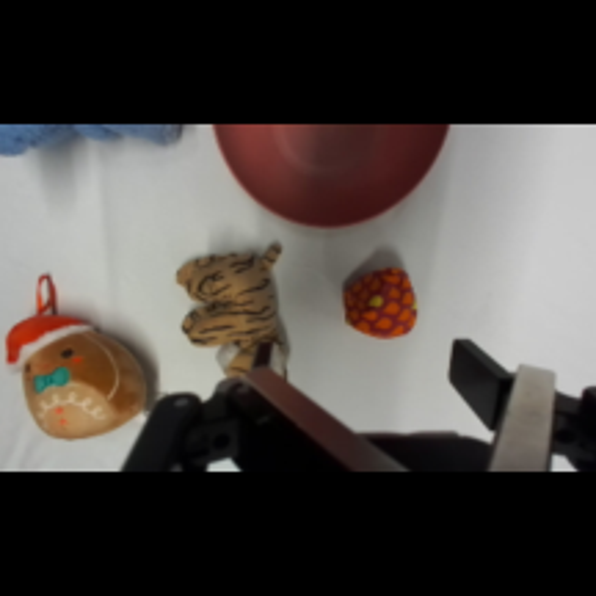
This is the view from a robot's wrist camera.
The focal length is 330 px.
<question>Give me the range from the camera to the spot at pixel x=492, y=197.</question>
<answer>12.2 inches</answer>
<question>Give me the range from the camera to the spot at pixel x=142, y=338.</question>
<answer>13.5 inches</answer>
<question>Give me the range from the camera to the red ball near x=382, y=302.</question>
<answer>11.2 inches</answer>
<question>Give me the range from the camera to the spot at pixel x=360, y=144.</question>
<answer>11.6 inches</answer>
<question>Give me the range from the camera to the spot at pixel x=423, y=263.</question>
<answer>12.8 inches</answer>
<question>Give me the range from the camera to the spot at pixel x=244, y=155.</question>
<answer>10.5 inches</answer>
